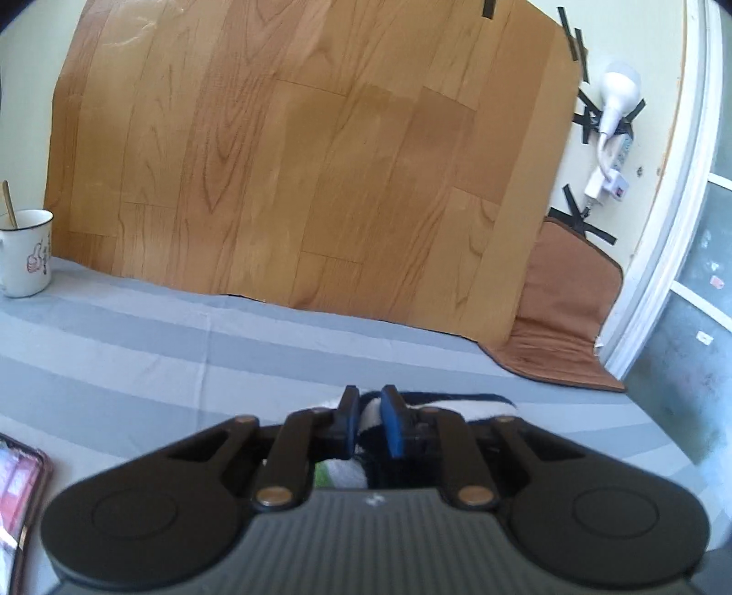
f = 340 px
Checking: how far is the striped sheet located at <182, 357> from my camera right now, in cm? No need to be exact.
Answer:
~29cm.
Please tell me whether the point at <349, 204> or the point at <445, 323> is farther from the camera.
Answer:
The point at <445, 323>.
How much distance separates the camera from the point at <95, 200>, in cm? No need to be exact.
Answer:
~33cm.
